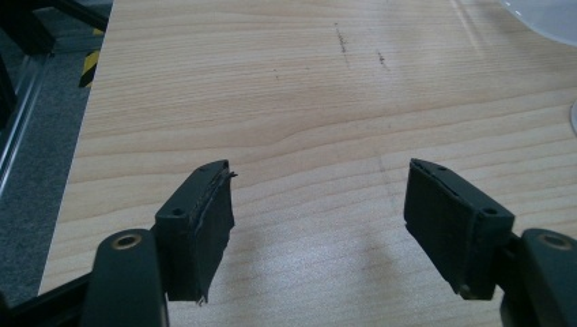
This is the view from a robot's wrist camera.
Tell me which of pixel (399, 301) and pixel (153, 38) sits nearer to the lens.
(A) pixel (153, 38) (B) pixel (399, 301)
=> B
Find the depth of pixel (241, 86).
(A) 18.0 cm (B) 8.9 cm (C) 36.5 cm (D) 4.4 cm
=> A
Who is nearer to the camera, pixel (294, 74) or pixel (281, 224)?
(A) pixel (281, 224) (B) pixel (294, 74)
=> A
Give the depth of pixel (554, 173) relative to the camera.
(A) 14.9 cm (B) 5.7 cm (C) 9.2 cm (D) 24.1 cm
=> A
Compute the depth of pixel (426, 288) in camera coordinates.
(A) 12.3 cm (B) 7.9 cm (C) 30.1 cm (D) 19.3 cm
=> A
